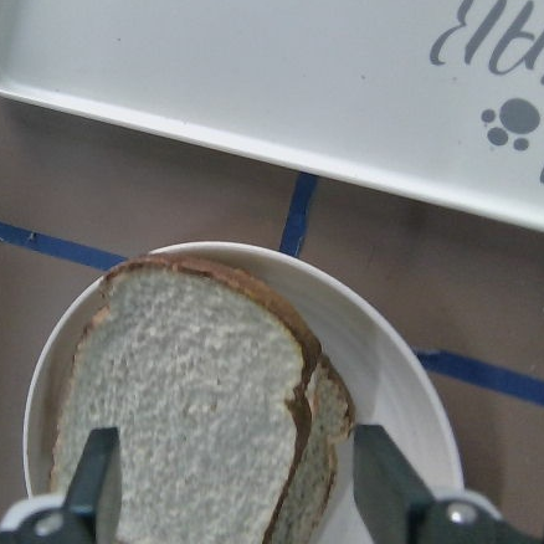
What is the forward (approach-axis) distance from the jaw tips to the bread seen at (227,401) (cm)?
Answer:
6.3
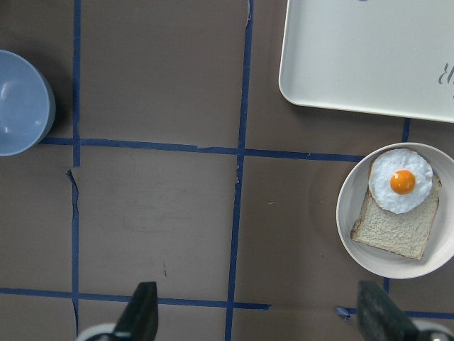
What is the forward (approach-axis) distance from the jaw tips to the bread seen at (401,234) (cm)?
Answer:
31.6
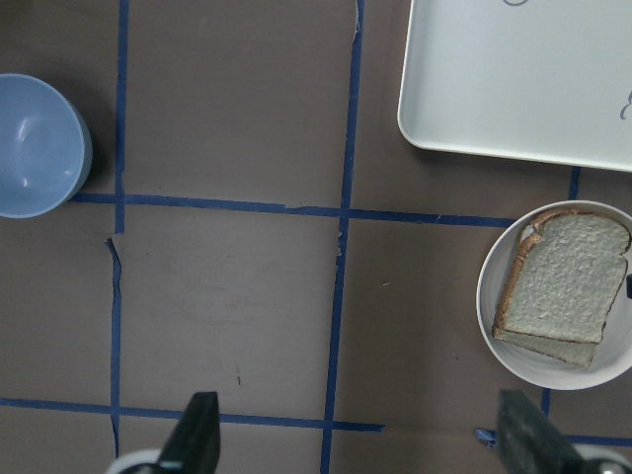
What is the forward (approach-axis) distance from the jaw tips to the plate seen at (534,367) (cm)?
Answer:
32.1
